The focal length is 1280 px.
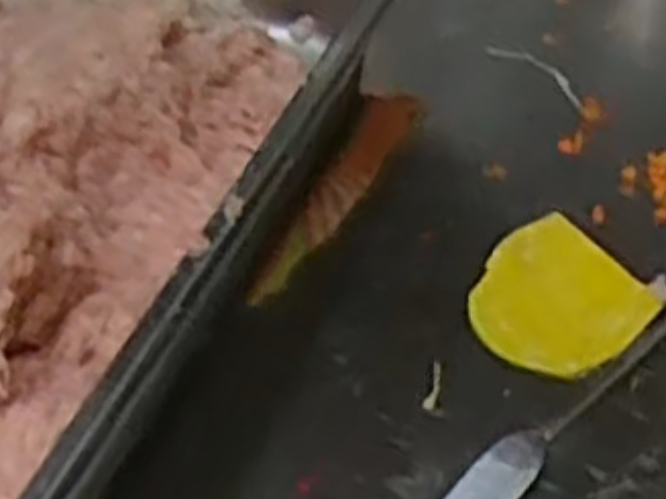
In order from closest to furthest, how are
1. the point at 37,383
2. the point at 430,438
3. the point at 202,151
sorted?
the point at 37,383, the point at 430,438, the point at 202,151

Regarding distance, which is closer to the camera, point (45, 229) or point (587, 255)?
point (45, 229)

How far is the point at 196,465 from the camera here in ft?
1.432

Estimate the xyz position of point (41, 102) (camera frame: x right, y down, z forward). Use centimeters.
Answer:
(-10.4, -5.2, 45.5)

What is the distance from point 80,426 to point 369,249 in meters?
0.169

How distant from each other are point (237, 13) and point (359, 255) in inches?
6.11

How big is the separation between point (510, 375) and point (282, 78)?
0.160m

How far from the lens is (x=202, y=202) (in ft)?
1.565

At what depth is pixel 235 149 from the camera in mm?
502

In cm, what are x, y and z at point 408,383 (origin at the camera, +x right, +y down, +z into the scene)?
(2.7, 4.8, 46.4)

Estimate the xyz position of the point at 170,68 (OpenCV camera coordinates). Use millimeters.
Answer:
(-62, -69, 487)

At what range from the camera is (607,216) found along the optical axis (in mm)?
496

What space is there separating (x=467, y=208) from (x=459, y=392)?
8.9 cm

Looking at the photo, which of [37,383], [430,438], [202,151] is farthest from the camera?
[202,151]

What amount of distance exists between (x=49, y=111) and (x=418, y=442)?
0.174 m

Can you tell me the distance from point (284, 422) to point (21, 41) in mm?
172

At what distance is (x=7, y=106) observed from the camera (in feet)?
1.483

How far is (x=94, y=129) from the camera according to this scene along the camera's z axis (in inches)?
18.30

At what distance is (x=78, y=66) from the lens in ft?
1.542

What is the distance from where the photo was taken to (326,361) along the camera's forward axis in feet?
1.549

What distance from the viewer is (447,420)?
17.72 inches

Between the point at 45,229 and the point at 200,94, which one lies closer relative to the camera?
the point at 45,229

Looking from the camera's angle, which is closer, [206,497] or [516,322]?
[206,497]
